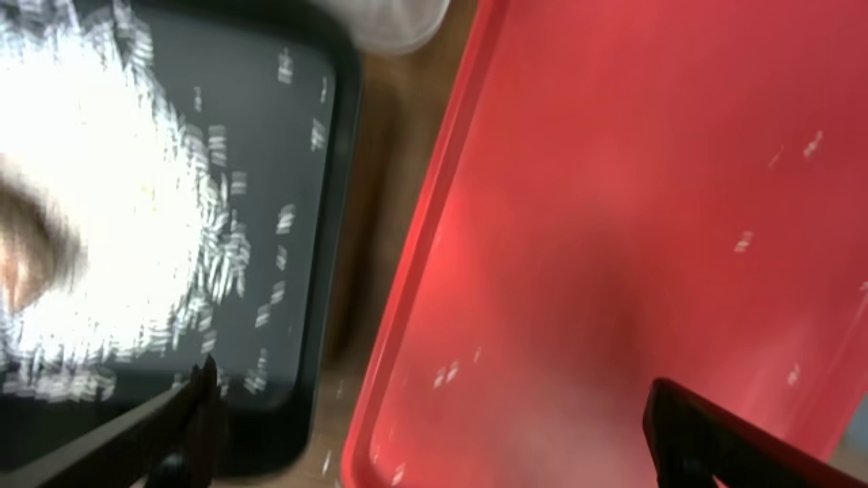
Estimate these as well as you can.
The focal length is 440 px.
1. how far is the hand from the black tray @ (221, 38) at the finger tips
158 mm
